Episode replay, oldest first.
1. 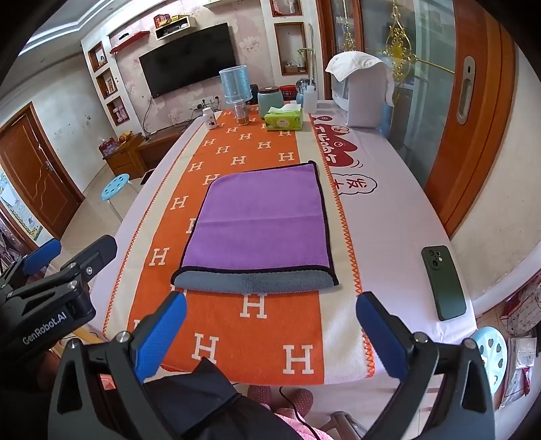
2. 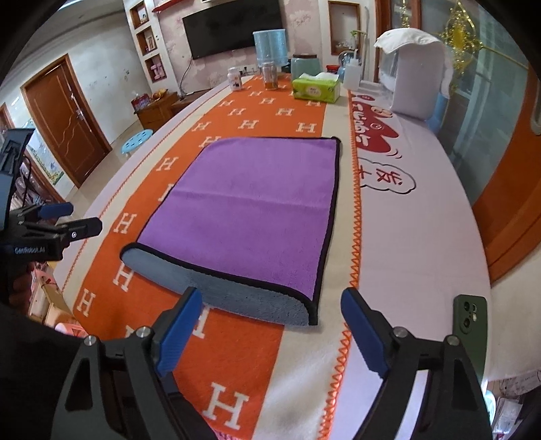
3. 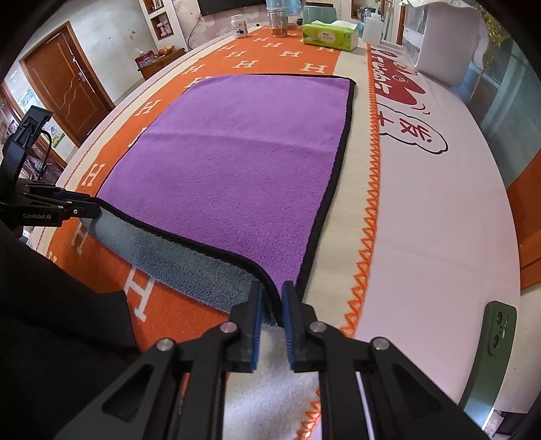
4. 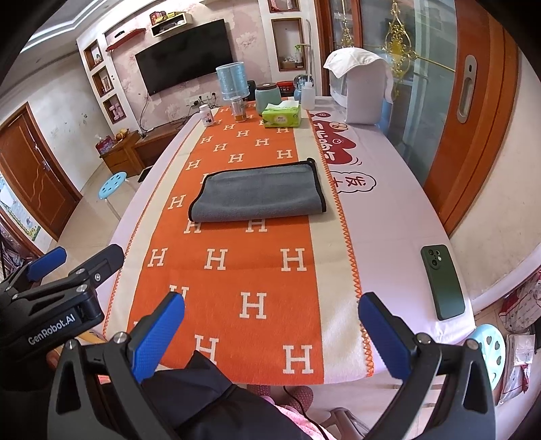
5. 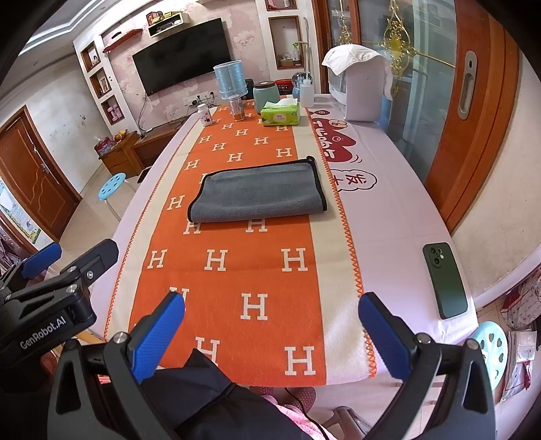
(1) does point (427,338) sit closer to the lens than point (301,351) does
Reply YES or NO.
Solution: YES
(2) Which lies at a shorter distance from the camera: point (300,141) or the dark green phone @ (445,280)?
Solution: Pretty sure it's the dark green phone @ (445,280).
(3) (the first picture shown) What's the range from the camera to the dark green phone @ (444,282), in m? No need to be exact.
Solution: 0.28 meters from the camera.
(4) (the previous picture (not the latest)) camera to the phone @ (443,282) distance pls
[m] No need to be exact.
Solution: Around 0.28 meters.
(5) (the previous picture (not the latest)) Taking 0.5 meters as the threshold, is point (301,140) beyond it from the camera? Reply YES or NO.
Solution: YES
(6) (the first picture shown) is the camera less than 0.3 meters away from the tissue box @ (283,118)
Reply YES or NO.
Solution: NO
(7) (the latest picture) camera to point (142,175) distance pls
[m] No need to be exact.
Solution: About 2.14 meters from the camera.
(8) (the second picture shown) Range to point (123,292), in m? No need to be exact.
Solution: Maybe 0.25 meters.
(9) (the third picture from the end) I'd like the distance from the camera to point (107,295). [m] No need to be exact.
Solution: It's 0.15 meters away.
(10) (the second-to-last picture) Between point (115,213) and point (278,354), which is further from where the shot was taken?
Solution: Probably point (115,213).
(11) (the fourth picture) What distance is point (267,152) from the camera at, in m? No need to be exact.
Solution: Point (267,152) sits about 0.60 meters away.
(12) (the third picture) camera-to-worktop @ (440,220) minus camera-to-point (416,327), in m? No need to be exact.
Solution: 0.03 meters farther.
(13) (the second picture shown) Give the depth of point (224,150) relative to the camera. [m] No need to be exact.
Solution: Roughly 0.40 meters.
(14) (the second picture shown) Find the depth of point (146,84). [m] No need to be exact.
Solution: That's 2.28 meters.
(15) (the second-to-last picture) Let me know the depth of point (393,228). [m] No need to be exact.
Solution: Approximately 0.38 meters.
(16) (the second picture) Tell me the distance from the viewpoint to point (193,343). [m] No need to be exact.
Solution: It's roughly 0.20 meters from the lens.
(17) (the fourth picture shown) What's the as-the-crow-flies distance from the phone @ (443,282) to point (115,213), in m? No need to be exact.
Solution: Straight line: 2.08 meters.
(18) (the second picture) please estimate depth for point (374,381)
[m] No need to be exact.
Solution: Looks like 0.16 meters.
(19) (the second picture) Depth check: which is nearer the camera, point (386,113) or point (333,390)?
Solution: That's point (333,390).
